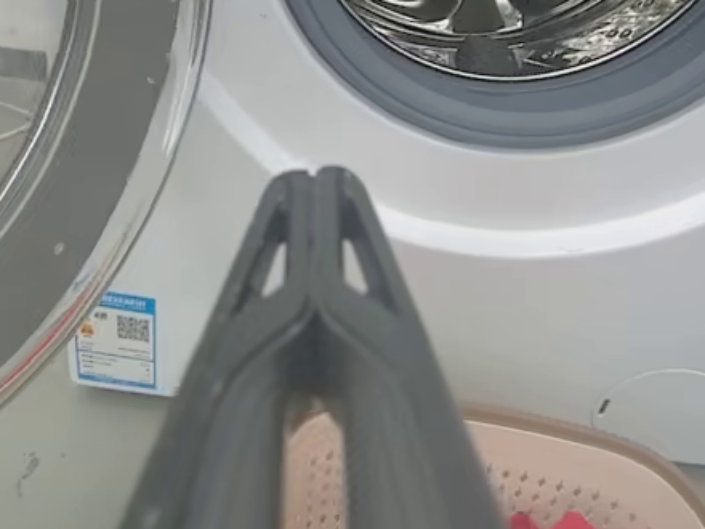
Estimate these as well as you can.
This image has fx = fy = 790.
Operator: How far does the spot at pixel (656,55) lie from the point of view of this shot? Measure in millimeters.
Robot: 515 mm
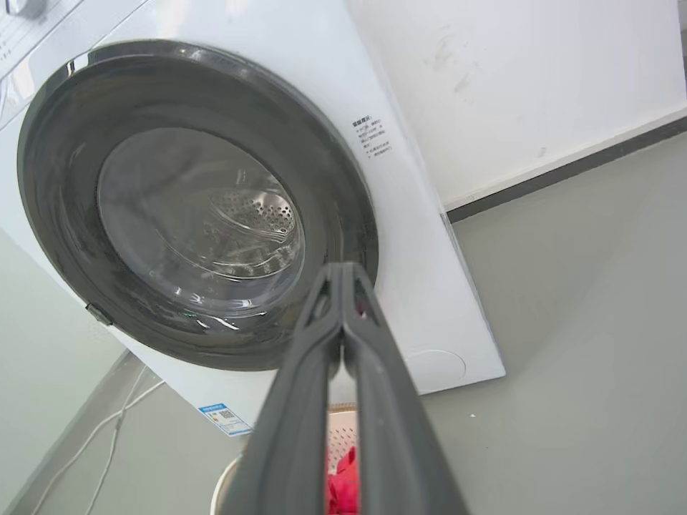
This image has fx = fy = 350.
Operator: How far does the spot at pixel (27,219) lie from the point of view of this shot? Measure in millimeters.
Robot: 515 mm
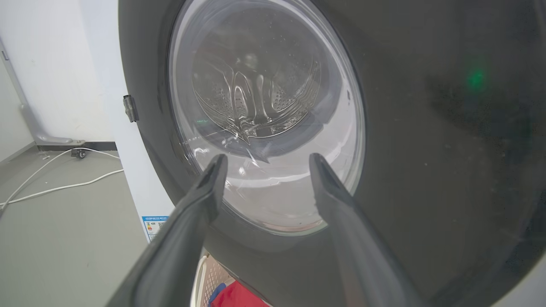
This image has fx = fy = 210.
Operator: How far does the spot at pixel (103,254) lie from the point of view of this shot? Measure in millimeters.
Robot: 584 mm
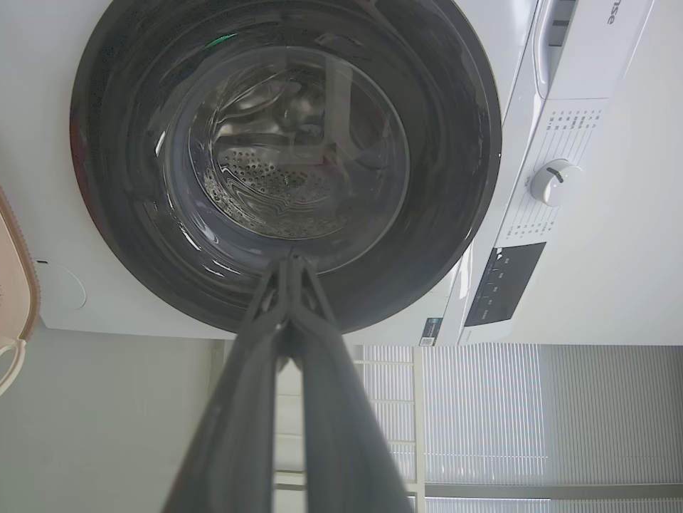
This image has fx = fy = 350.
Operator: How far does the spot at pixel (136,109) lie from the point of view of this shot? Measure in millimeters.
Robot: 358 mm
